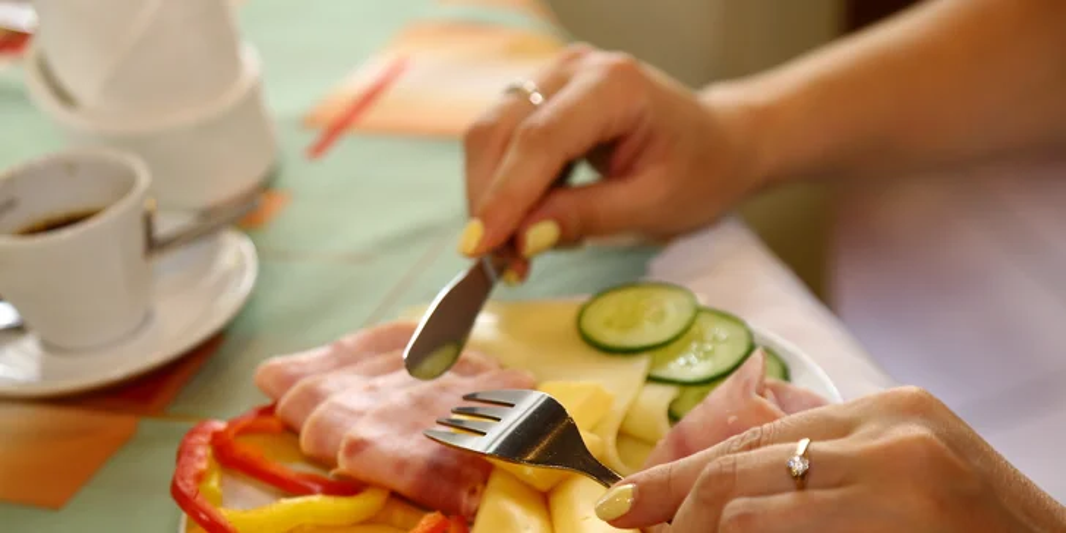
Operator: How far do you reckon the fork located at <522, 432> is from the knife located at <459, 309>, in cm?
Robot: 8.9cm
Operator: Using depth, how far is the yellow cheese slice located at <558, 356> from the sliced ham located at <362, 401>, in cm?
Robot: 8.0cm
Operator: Judge whether the fork lies more than 24cm away from the camera. Write 1 for yes and 0 for no.
Robot: 1
Operator: Say the depth of the yellow cheese slice located at <558, 356>. I need it in cm.
Robot: 58.8cm
Operator: What depth would a depth sensor at the camera report for the knife, in cm?
Robot: 59.5cm
Operator: please estimate depth for the sliced ham located at <362, 401>
I need it in cm.
Robot: 55.9cm
